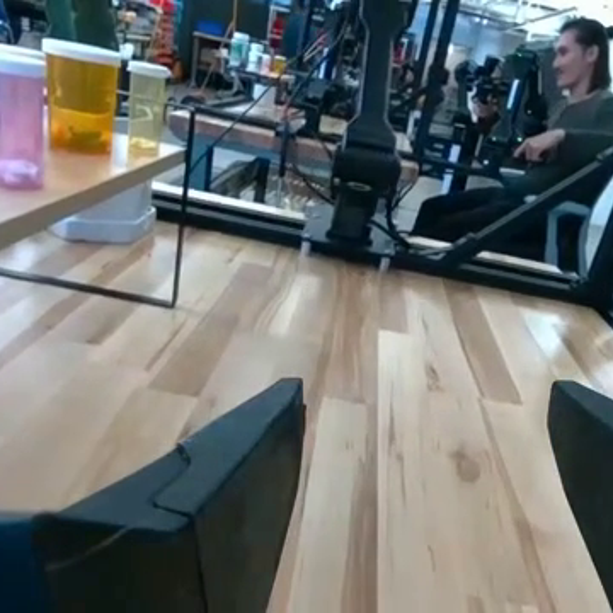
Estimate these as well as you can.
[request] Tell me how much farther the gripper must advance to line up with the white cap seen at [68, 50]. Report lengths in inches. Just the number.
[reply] 10.9
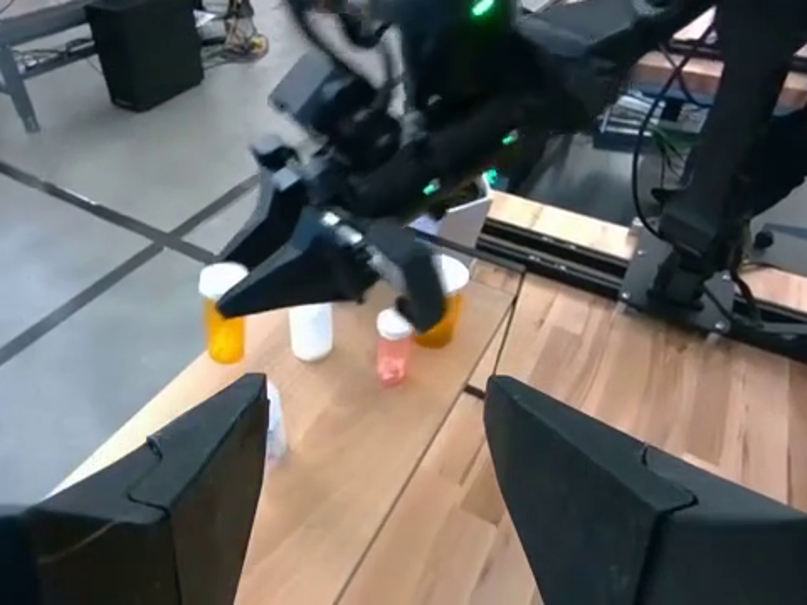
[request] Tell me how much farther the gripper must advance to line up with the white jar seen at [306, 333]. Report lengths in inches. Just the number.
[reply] 11.8
